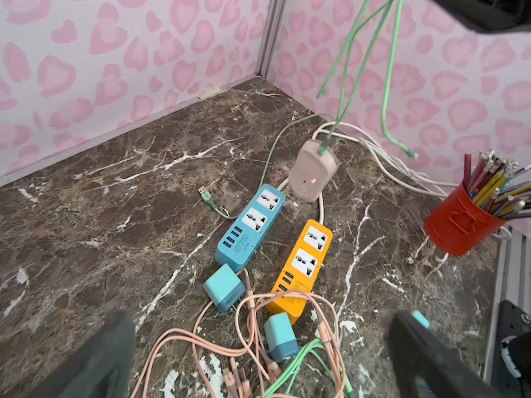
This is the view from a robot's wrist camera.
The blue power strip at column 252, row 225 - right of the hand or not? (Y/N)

N

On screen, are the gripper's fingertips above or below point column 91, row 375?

above

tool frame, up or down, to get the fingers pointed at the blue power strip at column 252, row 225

down

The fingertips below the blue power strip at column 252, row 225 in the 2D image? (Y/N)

Y

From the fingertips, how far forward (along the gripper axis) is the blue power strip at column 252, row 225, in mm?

313

